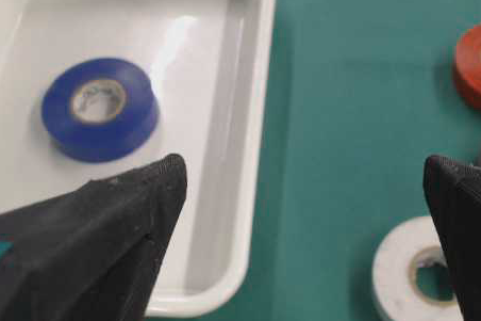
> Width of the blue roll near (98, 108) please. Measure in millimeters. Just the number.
72
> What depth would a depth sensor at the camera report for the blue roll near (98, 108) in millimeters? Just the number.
470
